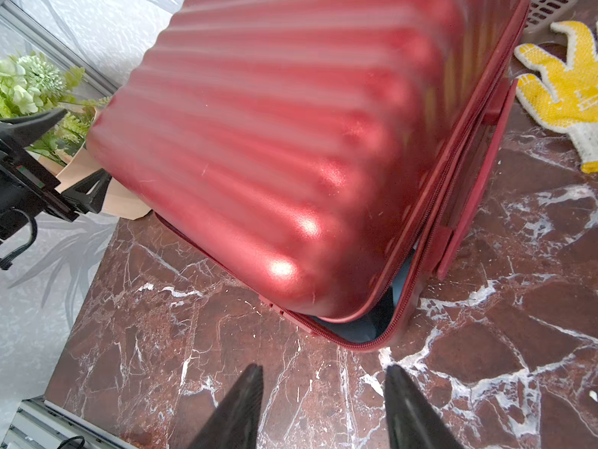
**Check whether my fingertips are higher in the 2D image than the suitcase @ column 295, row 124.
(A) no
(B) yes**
A

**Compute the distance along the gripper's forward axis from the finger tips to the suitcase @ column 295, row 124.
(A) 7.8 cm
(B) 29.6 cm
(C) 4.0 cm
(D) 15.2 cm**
A

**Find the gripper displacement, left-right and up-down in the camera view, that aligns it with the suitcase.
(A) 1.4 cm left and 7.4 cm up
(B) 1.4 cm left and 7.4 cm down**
A

